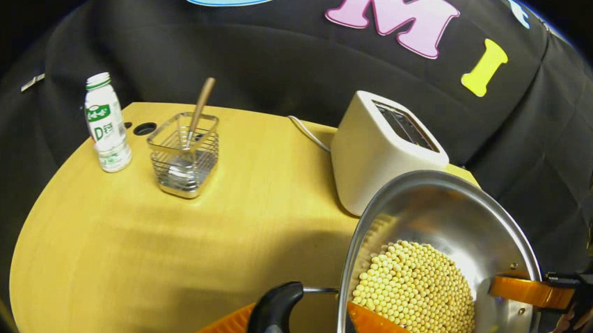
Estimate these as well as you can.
For this image, determine the depth of the pot at (447, 226). Measure in cm. Round it. Leave out the unit.
20
From the camera, how far is the spot at (257, 48) in cm? Round it. Leave out the unit.
53
Camera distance of the spot at (178, 151) in cm? Round it. Leave out the unit.
25
